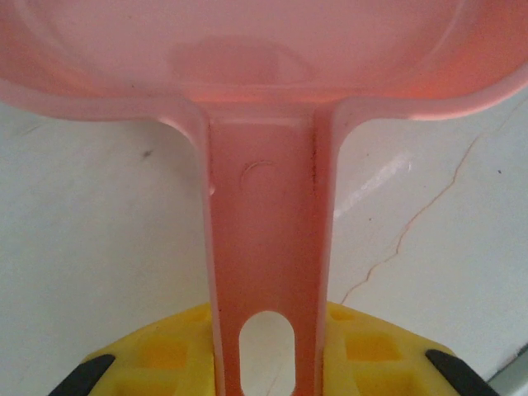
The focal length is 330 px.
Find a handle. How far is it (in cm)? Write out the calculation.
Location: (268, 200)
Endpoints: (209, 251), (327, 256)
Apparent size = √((327 - 209)² + (256 - 251)²) = 118 px
True size ≈ 2.5 cm
Depth = focal length × true size / apparent size = 330 × 2.5 / 118 = 7.0 cm
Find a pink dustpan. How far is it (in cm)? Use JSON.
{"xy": [266, 82], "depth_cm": 9.3}
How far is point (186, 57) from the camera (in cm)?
8.9
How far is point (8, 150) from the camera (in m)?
0.083
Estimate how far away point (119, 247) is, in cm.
9.2
